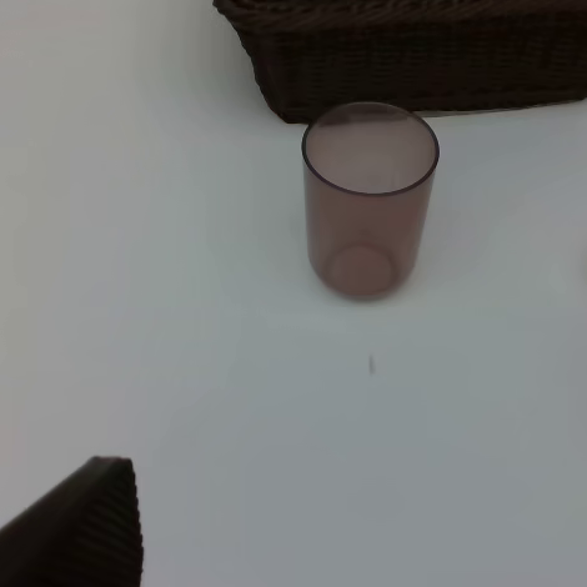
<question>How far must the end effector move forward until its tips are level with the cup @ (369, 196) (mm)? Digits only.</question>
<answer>238</answer>
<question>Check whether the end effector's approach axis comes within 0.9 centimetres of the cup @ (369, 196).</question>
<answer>no</answer>
